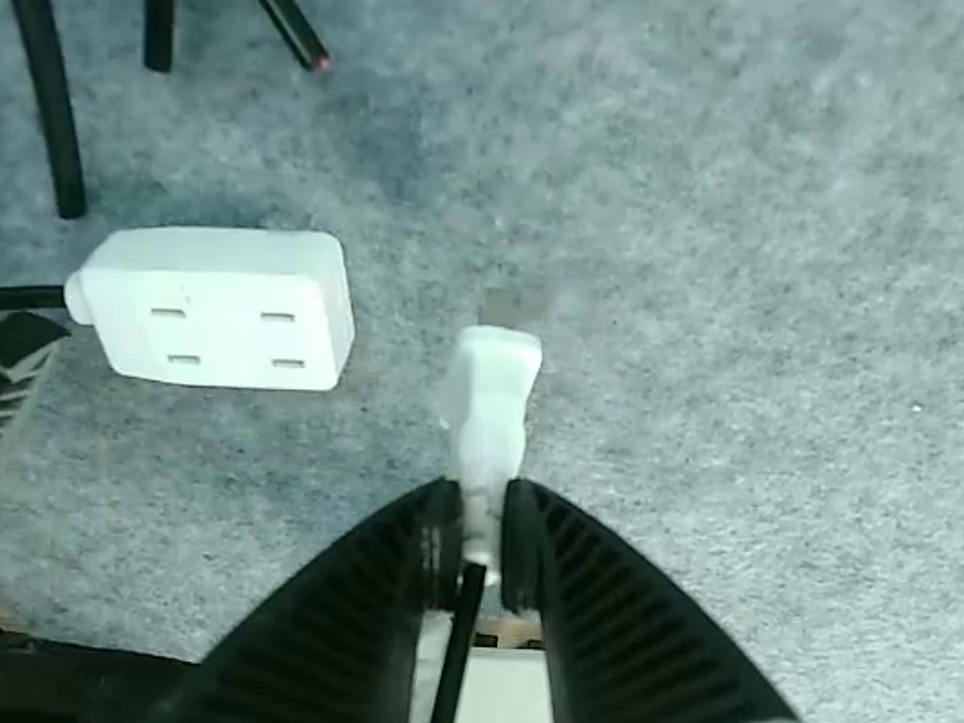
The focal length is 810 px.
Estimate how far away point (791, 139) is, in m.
0.155
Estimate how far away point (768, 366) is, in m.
0.189
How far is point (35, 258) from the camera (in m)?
0.175
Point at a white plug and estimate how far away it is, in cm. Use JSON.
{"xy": [199, 307], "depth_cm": 15.9}
